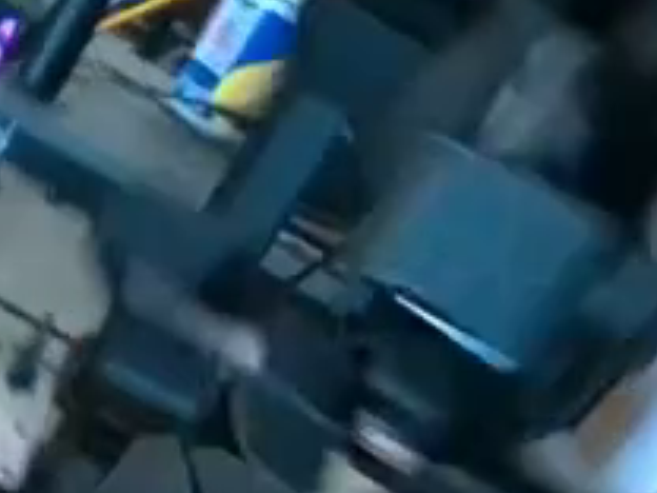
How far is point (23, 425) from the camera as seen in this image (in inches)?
26.39

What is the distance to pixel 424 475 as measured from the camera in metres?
0.245

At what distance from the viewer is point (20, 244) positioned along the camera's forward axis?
10.434 ft

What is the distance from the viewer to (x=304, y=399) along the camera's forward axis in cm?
25.1
